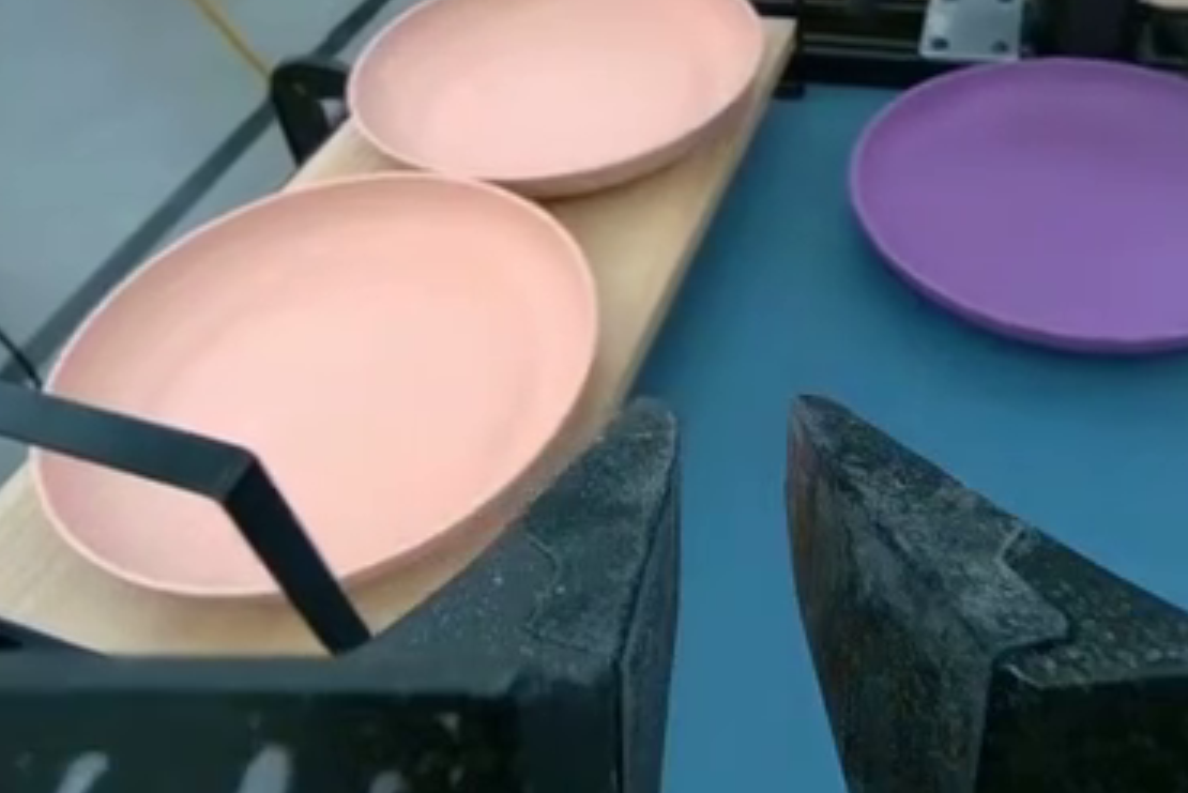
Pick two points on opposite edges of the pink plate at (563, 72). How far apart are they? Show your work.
True size ≈ 19.1 cm
Opposite edges: (352, 108), (759, 50)
Size in pixels = sqrt((759 - 352)^2 + (108 - 50)^2) = 411 px
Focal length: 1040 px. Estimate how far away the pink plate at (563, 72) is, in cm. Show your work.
Depth = focal length * true size / size in pixels = 1040 * 19.1 / 411 = 48.3 cm
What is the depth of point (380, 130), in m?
0.48
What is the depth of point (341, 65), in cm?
58.6
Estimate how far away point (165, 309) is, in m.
0.40
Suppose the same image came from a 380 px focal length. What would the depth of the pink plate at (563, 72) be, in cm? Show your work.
Depth = focal length * true size / size in pixels = 380 * 19.1 / 411 = 17.7 cm
